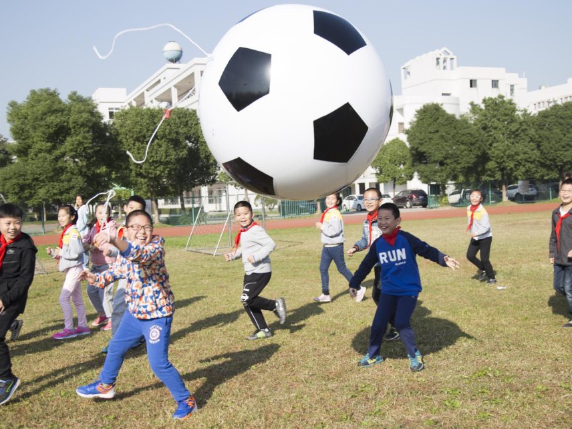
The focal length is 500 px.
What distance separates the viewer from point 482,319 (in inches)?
260

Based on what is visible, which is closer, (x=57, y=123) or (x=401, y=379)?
(x=401, y=379)

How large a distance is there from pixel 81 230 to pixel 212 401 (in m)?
4.36

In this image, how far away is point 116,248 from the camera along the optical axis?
156 inches

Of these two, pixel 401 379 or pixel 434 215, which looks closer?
pixel 401 379

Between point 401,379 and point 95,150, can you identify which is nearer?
point 401,379

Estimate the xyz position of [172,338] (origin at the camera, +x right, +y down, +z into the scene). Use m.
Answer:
(-1.49, 1.63, 6.54)

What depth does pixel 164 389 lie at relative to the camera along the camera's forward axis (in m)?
4.76

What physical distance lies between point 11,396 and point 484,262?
7509mm

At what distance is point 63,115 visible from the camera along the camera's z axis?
101ft

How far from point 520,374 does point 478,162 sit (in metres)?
38.7

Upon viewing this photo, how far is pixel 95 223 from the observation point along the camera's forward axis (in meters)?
7.74

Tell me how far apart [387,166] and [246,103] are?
45.7 m

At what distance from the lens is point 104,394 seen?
4447 millimetres

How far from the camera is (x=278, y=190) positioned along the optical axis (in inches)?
134

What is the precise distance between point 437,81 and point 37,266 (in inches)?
2384

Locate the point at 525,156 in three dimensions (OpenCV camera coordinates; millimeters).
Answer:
(19128, -4669, 39458)

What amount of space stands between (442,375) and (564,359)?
4.41 feet

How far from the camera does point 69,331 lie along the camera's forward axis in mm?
6868

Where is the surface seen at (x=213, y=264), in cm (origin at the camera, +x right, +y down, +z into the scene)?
(-197, 136, 1350)

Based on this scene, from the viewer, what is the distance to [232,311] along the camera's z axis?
7938mm

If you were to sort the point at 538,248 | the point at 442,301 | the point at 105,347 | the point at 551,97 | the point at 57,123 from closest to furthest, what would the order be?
the point at 105,347 < the point at 442,301 < the point at 538,248 < the point at 57,123 < the point at 551,97

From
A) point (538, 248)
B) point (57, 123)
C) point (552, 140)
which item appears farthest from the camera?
point (552, 140)
